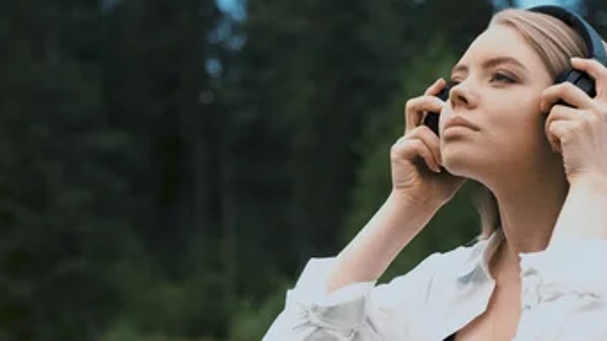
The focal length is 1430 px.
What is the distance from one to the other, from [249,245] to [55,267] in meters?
7.81

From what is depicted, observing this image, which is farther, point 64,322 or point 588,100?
point 64,322

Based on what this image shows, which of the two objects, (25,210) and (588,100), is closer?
(588,100)

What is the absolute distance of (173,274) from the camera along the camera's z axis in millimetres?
41978

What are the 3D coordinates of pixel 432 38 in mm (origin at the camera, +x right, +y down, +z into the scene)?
(3161, -3246, 35127)

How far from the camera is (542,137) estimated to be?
190cm

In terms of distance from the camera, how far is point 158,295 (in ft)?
121

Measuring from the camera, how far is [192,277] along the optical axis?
39526mm

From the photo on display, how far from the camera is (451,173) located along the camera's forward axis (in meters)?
2.11

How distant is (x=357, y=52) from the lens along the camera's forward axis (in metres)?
38.2

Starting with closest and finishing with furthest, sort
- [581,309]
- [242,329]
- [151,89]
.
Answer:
[581,309] < [242,329] < [151,89]

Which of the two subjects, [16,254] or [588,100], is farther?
[16,254]

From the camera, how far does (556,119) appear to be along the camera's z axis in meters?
1.81

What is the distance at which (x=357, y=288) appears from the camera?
6.97 feet

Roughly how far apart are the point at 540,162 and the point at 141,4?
133 ft

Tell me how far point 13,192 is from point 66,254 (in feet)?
6.78

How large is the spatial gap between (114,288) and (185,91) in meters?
7.52

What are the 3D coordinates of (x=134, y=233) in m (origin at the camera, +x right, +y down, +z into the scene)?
(-4.74, 1.76, 39.97)

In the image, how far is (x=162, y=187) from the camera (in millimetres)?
42378

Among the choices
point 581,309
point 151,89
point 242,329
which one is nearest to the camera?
point 581,309

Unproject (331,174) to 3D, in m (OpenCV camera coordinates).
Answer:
(0.71, 0.11, 36.70)

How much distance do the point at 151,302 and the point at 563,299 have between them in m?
35.2

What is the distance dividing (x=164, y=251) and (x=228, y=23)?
6.98 metres
